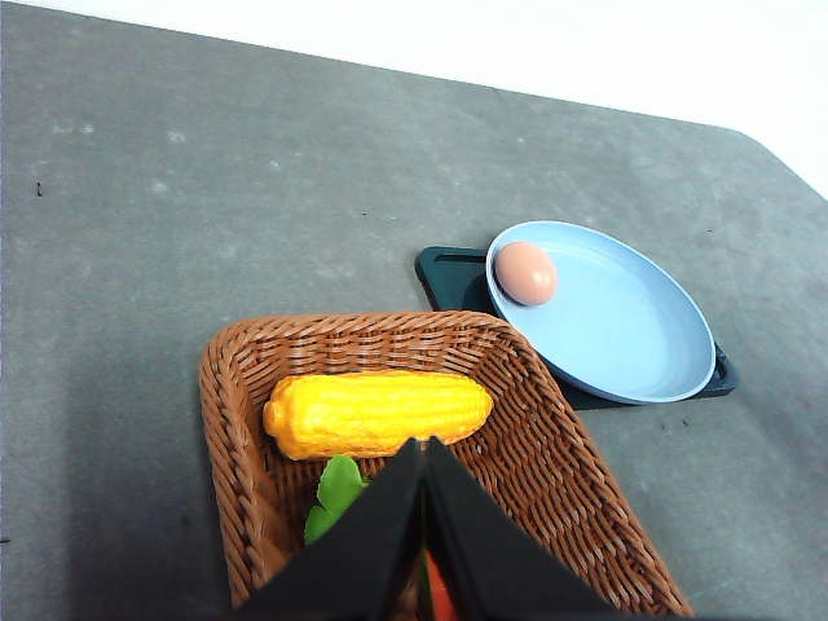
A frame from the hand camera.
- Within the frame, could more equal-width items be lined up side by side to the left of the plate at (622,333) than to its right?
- Yes.
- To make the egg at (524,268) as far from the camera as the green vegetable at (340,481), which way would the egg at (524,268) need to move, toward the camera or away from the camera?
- Toward the camera.
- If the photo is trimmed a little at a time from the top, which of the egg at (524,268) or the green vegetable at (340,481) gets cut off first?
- The egg.
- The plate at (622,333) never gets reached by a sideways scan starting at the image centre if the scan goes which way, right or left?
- Left.
